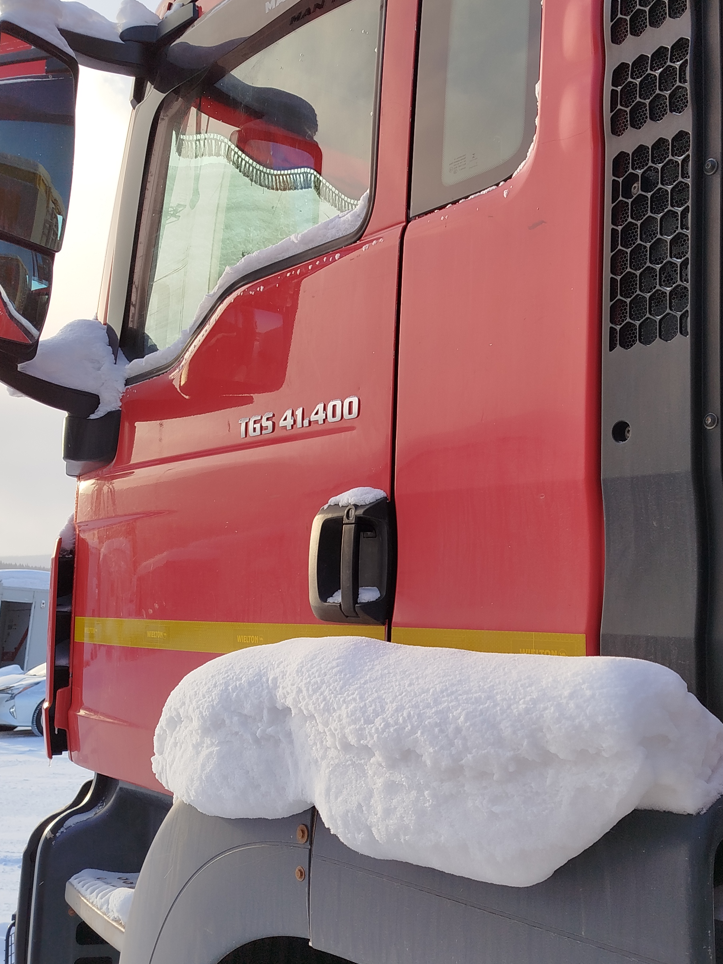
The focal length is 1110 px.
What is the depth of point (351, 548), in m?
1.663
